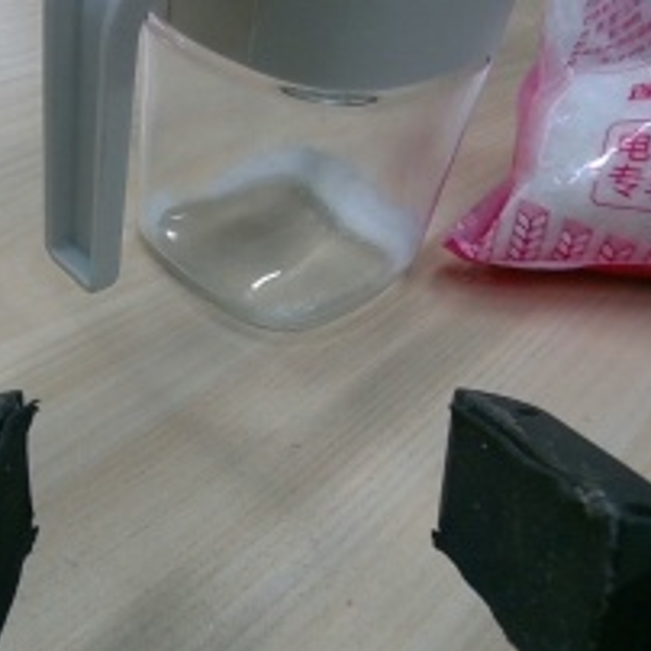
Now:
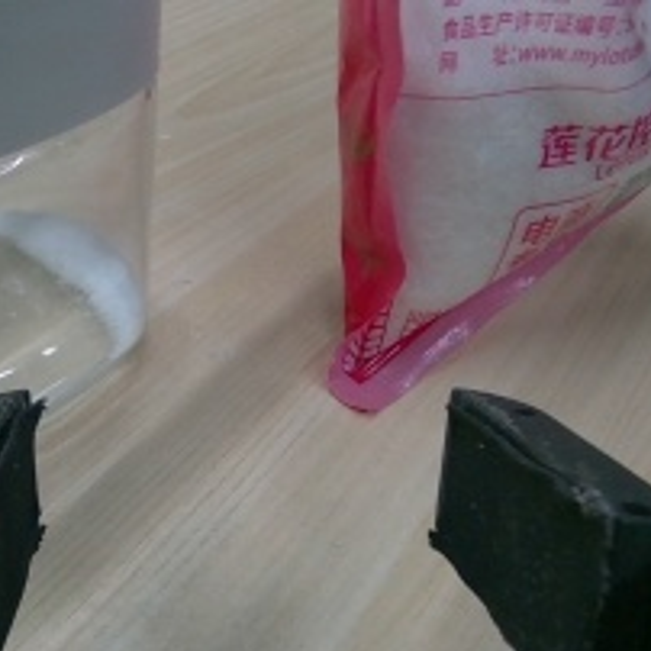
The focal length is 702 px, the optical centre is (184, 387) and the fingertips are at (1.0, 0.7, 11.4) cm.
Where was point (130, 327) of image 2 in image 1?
[405, 252]
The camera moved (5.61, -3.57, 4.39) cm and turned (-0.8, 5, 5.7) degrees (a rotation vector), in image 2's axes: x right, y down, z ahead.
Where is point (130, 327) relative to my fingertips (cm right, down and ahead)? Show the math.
Same point in image 1: (405, 252)
Lens distortion: small
Corrected for the turn = (405, 252) rotated by (0.8, -5, -5.7) degrees = (325, 227)
Disparity in x = 325 − 130 = 195 px
Pixels from centre = 325 − 184 = 141 px
Depth = (focal length × move right − pixels from centre × move ahead) ÷ disparity = (702 × 5.61 − 141 × 4.39) ÷ 195 = (3938.22 − 618.99) ÷ 195 = 3319.23 ÷ 195 = 17.0 cm
Right of the camera = (x − centre x) × depth ÷ focal length = (130 − 184) × 17.0 ÷ 702 = -1.3 cm
Down from the camera = (y − centre y) × depth ÷ focal length = (327 − 387) × 17.0 ÷ 702 = -1.5 cm
Offset = (right, down, depth) − fingertips = (-1.3, -1.5, 17.0) − (1.0, 0.7, 11.4) = (-2.3, -2.2, 5.6) cm
Between the fingers? no
